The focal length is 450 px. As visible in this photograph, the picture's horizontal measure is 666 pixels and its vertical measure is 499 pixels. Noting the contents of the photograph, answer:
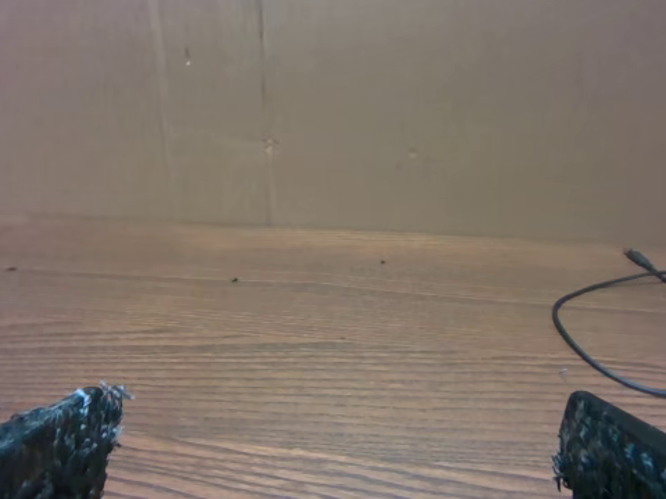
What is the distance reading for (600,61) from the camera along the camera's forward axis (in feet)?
1.687

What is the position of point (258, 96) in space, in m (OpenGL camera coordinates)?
(-0.097, 0.201, -0.589)

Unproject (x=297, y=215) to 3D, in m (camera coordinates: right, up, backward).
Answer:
(-0.050, 0.049, -0.649)

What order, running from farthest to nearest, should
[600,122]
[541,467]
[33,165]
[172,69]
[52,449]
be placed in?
[33,165] → [172,69] → [600,122] → [541,467] → [52,449]

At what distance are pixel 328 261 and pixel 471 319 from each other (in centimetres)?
19.0

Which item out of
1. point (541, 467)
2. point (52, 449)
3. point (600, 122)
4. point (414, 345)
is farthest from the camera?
point (600, 122)

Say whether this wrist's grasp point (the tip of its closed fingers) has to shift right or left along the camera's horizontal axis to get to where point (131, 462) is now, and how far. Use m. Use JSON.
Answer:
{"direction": "left", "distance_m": 0.135}

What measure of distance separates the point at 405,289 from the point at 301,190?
0.740 ft

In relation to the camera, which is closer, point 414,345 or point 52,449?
point 52,449

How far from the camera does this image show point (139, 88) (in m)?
0.605

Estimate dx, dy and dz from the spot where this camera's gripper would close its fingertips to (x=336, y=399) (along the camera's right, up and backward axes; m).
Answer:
(0.001, -0.082, -0.252)

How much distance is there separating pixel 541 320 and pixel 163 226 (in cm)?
51.5

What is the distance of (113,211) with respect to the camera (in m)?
0.688

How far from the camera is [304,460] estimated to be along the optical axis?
0.980 feet

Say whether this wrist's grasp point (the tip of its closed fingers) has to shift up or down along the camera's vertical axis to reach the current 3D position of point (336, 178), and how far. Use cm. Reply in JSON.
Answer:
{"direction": "up", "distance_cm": 13.2}

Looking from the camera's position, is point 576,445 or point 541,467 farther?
point 541,467

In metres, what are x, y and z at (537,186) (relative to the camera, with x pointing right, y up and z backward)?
(0.270, 0.083, -0.585)

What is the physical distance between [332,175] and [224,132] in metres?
0.158

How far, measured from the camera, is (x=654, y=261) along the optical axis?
54.8 cm

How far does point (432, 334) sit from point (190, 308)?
0.243 meters

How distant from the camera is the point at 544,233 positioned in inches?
24.01

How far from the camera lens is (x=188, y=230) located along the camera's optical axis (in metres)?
0.643

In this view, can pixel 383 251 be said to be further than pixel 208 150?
No

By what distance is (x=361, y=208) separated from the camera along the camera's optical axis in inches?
24.88

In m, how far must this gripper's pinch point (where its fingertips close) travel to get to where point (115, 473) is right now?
0.267

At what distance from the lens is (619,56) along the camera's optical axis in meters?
0.509

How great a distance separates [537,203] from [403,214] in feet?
0.589
